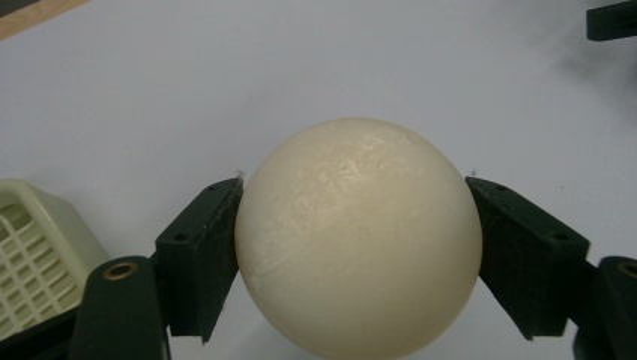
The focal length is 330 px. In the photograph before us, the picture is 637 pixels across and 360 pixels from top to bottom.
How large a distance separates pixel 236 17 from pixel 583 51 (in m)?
0.29

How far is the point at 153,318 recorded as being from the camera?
5.3 centimetres

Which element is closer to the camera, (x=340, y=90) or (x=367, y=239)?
(x=367, y=239)

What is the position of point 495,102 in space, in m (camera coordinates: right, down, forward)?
(0.132, -0.058, 0.243)

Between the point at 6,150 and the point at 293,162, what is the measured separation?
256 mm

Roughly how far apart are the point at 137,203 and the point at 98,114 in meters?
0.09

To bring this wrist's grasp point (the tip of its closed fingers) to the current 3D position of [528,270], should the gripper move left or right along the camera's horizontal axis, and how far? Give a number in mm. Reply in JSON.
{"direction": "right", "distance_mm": 37}

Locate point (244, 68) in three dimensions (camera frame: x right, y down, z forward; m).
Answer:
(-0.059, -0.089, 0.259)

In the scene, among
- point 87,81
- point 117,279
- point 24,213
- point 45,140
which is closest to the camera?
point 117,279

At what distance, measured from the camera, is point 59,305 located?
6.42 inches

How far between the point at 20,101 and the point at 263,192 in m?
0.28

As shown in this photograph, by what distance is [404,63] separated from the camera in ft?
0.86

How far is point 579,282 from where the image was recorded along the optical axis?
6.7cm

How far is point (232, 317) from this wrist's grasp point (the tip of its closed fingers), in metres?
0.11

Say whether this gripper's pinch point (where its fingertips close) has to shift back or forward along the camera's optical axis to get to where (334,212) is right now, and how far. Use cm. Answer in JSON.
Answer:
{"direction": "back", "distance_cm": 3.9}

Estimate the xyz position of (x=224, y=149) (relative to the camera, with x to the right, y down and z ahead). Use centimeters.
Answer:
(-6.5, -2.1, 22.5)

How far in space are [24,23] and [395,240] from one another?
1.249ft

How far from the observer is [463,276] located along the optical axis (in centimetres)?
7.8

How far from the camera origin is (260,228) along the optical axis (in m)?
0.08

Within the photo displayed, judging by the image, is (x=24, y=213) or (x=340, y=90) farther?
(x=340, y=90)

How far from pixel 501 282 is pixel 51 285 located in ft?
0.68

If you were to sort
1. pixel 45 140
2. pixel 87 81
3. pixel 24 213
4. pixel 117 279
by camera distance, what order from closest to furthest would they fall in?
pixel 117 279
pixel 24 213
pixel 45 140
pixel 87 81

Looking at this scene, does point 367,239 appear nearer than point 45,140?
Yes

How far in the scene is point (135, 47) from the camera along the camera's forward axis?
0.27 m

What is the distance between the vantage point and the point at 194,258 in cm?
6.6

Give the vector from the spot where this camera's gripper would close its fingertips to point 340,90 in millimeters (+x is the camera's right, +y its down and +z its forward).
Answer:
(7, -76, 135)

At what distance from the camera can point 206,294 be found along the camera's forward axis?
0.235 feet
